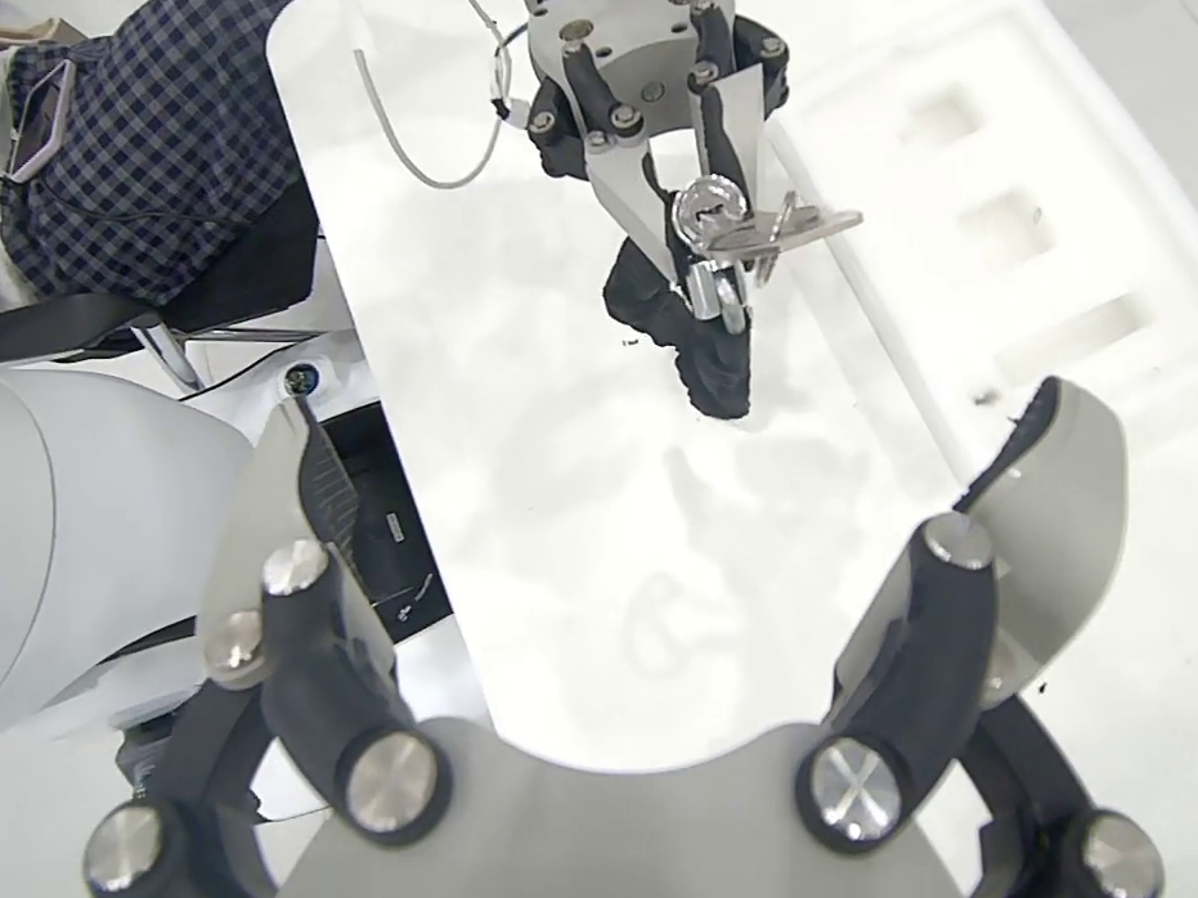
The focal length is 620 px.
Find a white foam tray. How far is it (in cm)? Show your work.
Location: (1030, 238)
Opposite edges: (907, 33), (1116, 409)
Apparent size = sqrt((1116 - 907)^2 + (409 - 33)^2) = 430 px
Real size: about 29.6 cm
Depth = focal length * real size / apparent size = 620 * 29.6 / 430 = 42.7 cm
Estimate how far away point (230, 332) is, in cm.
78.1
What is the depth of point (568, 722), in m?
0.438
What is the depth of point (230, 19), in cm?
56.6
